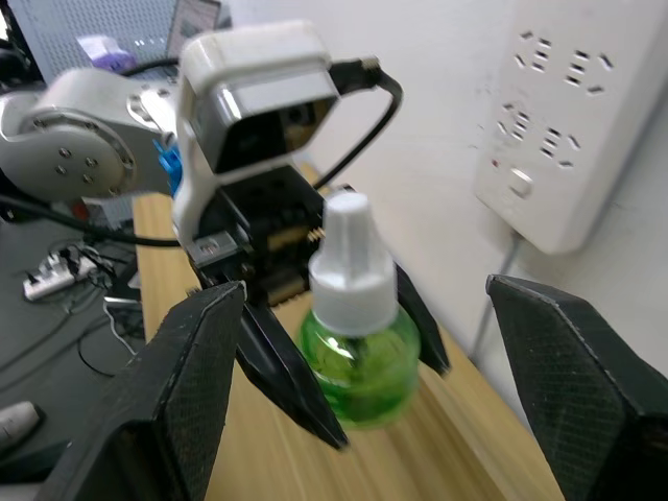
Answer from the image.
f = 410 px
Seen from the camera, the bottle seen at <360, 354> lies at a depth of 132 millimeters.
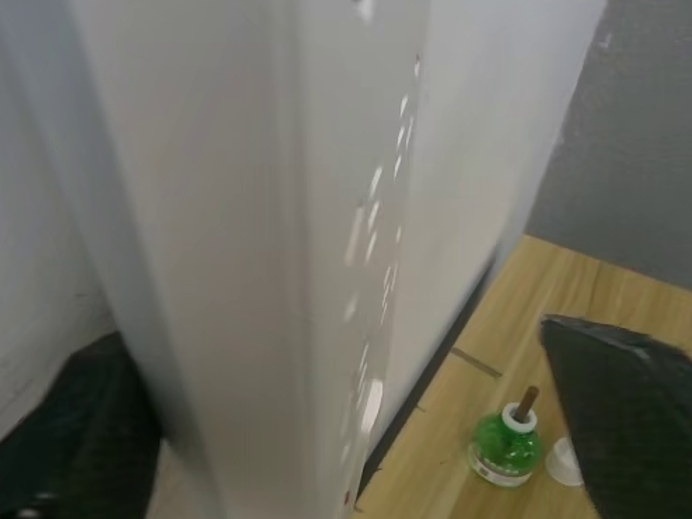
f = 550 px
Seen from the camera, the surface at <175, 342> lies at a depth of 67 millimeters.
